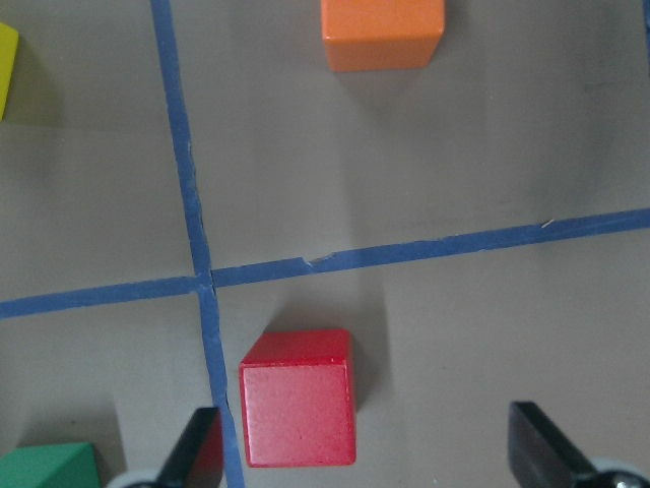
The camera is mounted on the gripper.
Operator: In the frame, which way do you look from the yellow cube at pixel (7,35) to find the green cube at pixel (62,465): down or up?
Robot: Down
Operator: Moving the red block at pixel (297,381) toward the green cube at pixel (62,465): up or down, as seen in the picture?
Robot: Down
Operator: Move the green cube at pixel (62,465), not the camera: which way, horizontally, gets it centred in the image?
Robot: Right
